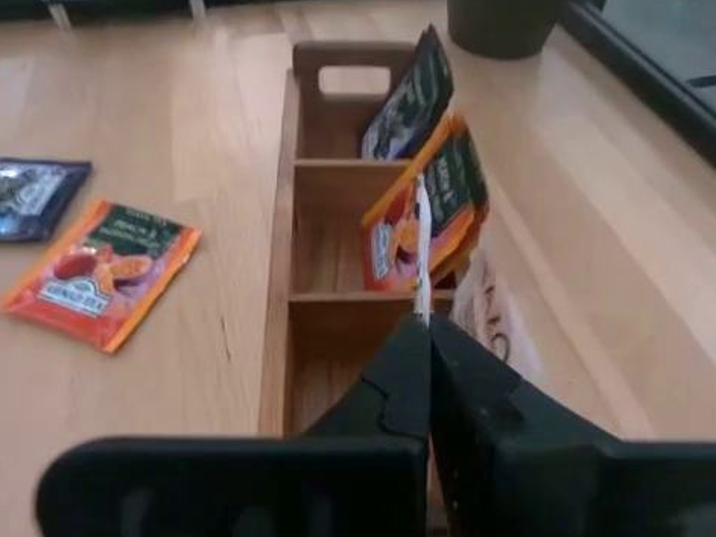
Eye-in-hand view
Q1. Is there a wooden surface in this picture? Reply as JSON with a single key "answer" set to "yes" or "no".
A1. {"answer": "yes"}

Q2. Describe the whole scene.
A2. A long divided wooden box sits on a light wood surface, holding colourful sachets that look like tea bags along its right side. Two more sachets, one orange and red and one dark, lie on the surface to the left. Black gripper fingers reach in from the bottom, and the base of a dark pot-like object is visible at the top right.

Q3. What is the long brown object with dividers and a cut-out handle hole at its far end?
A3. It is a wooden box with several compartments.

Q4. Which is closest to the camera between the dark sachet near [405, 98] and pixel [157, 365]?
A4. Pixel [157, 365].

